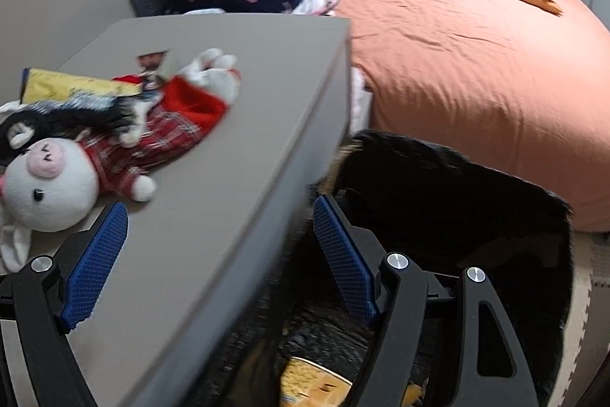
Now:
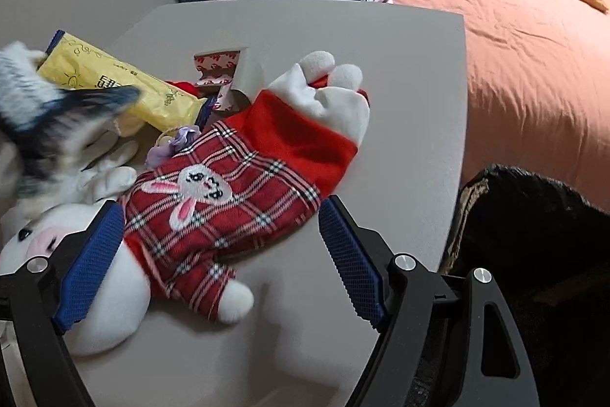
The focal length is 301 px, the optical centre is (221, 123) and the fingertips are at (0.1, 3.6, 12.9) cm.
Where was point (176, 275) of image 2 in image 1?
[112, 173]
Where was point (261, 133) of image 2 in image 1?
[170, 100]
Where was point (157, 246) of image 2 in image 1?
[100, 153]
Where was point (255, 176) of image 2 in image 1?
[161, 121]
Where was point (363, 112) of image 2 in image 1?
[229, 82]
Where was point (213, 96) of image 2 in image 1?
[146, 81]
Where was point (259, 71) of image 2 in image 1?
[176, 63]
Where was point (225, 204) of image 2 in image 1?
[142, 135]
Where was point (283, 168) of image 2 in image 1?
[177, 116]
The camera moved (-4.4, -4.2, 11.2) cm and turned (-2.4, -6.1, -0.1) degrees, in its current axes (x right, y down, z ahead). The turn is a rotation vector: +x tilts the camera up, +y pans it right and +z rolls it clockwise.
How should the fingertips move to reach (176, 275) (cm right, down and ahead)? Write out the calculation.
Same point in image 1: (112, 173)
Lens distortion: too large to triangulate
Depth by eye: about 12.9 cm
Right of the camera: about -2.1 cm
Down from the camera: about 7.3 cm
Offset = (right, down, depth) - fingertips = (-2.1, 7.3, 12.9) - (0.1, 3.6, 12.9) = (-2.2, 3.7, 0.0) cm
Would closing now pinch that exact spot? no
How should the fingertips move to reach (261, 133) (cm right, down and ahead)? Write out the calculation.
Same point in image 1: (170, 100)
Lens distortion: small
With the camera's turn undone = (170, 100) rotated by (2.4, 6.1, 0.1) degrees = (202, 88)
Shift in x = 202 - 261 = -59 px
Pixels from centre = 202 - 221 = -19 px
Depth = (focal length * move right - pixels from centre * move ahead) / shift = (301 * (-4.4) - (-19) * 11.2) / (-59) = (-1324.4 - (-212.8)) / (-59) = -1111.6 / (-59) = 18.8 cm
Right of the camera = (x - centre x) * depth / focal length = (261 - 221) * 18.8 / 301 = 2.5 cm
Down from the camera = (y - centre y) * depth / focal length = (133 - 123) * 18.8 / 301 = 0.6 cm
Offset = (right, down, depth) - fingertips = (2.5, 0.6, 18.8) - (0.1, 3.6, 12.9) = (2.4, -3.0, 5.9) cm
Would closing now pinch that exact spot? no
